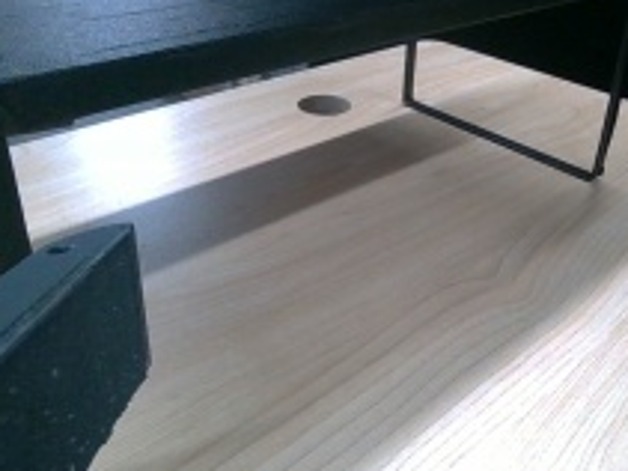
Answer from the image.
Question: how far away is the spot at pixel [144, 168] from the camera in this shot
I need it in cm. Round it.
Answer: Close to 52 centimetres.

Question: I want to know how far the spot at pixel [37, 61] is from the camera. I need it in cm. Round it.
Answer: Approximately 21 centimetres.

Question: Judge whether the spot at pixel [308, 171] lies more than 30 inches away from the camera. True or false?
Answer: False.

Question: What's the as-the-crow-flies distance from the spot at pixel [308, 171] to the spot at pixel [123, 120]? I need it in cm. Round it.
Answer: Roughly 19 centimetres in a straight line.

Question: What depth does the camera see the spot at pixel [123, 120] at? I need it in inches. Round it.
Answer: Somewhere near 24 inches.

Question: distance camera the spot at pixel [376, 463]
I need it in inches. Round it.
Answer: About 11 inches from the camera.

